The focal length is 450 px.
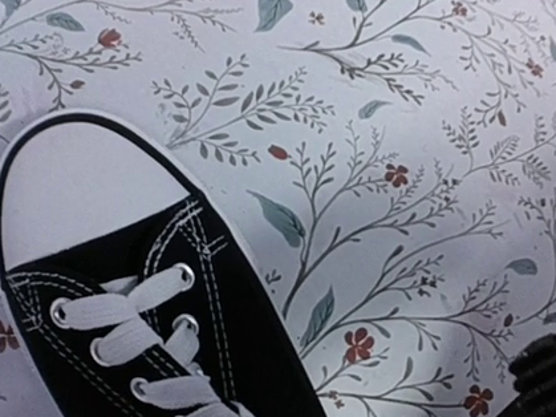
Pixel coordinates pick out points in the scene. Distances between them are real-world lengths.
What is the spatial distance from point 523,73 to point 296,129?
0.648ft

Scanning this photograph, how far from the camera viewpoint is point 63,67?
19.2 cm

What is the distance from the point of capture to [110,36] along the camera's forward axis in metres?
0.204

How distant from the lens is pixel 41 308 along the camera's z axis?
0.412ft

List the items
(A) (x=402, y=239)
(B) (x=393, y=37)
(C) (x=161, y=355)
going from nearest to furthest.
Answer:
(C) (x=161, y=355) → (A) (x=402, y=239) → (B) (x=393, y=37)

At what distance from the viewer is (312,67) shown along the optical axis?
231 millimetres

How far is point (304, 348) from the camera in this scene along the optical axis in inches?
7.16

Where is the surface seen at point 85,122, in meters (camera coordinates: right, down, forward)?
(-0.067, -0.030, 0.147)

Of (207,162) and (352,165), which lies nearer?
(207,162)

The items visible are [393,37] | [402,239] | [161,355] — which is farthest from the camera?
[393,37]

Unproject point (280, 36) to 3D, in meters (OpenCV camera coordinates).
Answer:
(0.000, -0.092, 0.232)

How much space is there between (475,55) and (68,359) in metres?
0.293

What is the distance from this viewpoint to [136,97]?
0.198m

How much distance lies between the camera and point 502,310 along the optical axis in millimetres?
217

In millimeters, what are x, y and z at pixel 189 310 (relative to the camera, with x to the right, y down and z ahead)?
(-30, 33, 146)

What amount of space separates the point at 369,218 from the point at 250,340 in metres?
0.090

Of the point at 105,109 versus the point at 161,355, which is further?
the point at 105,109

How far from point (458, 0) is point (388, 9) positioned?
2.97 inches

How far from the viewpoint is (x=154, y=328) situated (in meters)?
0.135

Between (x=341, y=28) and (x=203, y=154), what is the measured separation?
4.59 inches

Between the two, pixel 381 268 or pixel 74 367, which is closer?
pixel 74 367

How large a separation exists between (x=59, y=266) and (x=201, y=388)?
0.057m

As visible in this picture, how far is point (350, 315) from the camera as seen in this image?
0.632ft
